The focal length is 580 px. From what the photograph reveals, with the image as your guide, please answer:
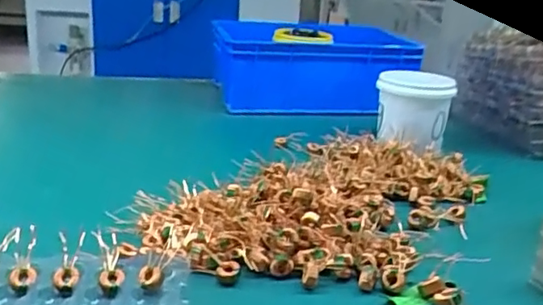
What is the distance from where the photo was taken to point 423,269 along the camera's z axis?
54.3 centimetres

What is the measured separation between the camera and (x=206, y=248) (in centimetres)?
55.0

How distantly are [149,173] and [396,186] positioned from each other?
0.824 m

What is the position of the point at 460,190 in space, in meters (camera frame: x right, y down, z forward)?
(0.247, 0.049, 0.763)

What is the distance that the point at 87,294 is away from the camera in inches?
18.67

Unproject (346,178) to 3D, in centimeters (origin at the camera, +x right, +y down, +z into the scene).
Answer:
(9.2, 3.2, 71.7)

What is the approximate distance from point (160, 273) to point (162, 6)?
7.333 ft

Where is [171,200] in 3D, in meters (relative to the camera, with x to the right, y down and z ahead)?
(-0.113, 0.054, 0.659)

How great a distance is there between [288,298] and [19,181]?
4.004ft

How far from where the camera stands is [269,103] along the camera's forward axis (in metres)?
1.266

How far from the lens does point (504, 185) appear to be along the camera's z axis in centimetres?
77.2

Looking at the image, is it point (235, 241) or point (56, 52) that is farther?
point (56, 52)

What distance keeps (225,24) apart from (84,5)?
1414 millimetres

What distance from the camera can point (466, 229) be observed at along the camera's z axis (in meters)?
0.662

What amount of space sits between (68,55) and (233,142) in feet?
5.458

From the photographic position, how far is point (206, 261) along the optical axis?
1.773 ft

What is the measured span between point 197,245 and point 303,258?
0.335 feet

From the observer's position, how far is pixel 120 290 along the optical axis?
48.5 centimetres

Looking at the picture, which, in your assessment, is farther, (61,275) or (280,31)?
(280,31)

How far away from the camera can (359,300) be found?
51.5 centimetres

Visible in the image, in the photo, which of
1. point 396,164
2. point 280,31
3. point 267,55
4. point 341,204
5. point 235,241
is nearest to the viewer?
point 235,241

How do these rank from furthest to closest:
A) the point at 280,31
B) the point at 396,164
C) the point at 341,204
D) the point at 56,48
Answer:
the point at 56,48
the point at 280,31
the point at 396,164
the point at 341,204
